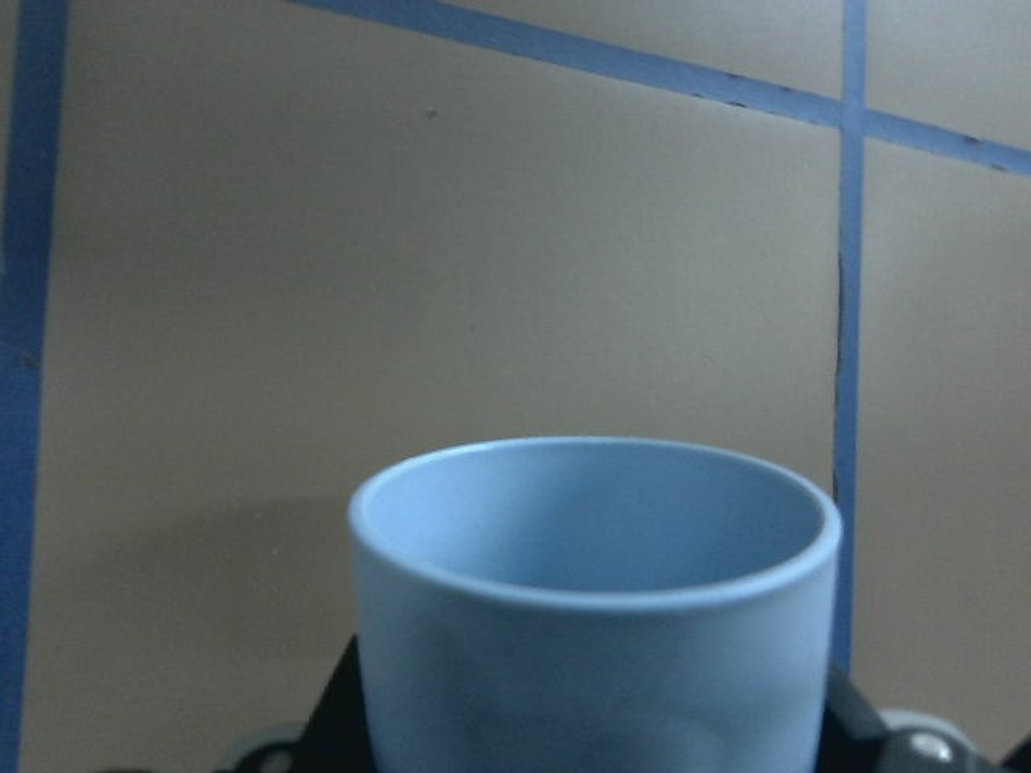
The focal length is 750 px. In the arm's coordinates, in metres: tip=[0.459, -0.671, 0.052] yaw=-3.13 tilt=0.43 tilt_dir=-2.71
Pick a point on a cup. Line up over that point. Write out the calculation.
Cup: at (585, 604)
Where the gripper would land: (496, 612)
Offset right in the image: about -0.024 m (as if seen from straight overhead; perspective puts the point's pixel right of the landing spot)
Offset up in the image: about 0.023 m
Image right, in the arm's axes = (cos(yaw), sin(yaw)) = (cos(-3.13), sin(-3.13)) = (-1.000, -0.012)
Image up, in the arm's axes = (-sin(yaw), cos(yaw)) = (0.012, -1.000)
Move = offset right * image right + offset up * image up = -0.024 * (-1.000, -0.012) + 0.023 * (0.012, -1.000) = (0.024, -0.023) m
Target = tip + move = (0.459, -0.671) + (0.024, -0.023) = (0.483, -0.694) m
Length of the move = sqrt(0.024^2 + (-0.023)^2) = 0.033 m
Lined up already (within 0.02 m)? 0.033 >= 0.02, so no
